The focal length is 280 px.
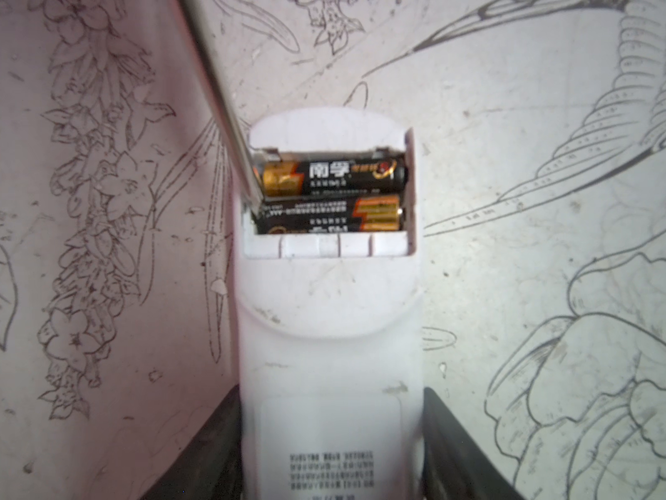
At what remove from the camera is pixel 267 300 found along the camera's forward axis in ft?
0.259

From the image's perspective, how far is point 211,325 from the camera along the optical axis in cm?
9.9

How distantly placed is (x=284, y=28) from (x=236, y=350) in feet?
0.349

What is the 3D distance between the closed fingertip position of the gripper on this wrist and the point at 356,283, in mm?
44

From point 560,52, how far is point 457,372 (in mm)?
109

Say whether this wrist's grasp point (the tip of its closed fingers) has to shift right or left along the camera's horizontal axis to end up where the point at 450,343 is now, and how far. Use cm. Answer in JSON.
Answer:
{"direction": "right", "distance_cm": 4.2}

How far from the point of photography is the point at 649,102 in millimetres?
96

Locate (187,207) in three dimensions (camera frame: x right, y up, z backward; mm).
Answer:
(-51, 14, -98)

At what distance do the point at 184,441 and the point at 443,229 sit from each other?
11.4 centimetres

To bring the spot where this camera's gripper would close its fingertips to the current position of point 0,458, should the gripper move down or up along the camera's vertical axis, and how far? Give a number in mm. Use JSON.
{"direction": "down", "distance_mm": 21}

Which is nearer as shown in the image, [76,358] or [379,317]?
[379,317]

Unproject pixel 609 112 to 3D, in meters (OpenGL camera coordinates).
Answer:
(0.095, 0.044, -0.096)

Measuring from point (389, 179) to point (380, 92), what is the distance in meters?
0.035

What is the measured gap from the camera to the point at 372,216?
81 mm

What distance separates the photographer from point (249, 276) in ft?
0.259

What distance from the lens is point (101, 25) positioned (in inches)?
3.83

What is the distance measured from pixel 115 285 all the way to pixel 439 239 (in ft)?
0.375

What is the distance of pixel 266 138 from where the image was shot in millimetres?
81

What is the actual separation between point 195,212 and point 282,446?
7.5cm

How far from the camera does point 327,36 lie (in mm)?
97

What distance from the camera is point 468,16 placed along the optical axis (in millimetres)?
96

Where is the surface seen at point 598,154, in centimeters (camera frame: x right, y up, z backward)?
(9.2, 3.1, -9.7)

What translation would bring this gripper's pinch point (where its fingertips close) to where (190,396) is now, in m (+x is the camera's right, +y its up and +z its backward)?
(-0.049, 0.001, -0.004)
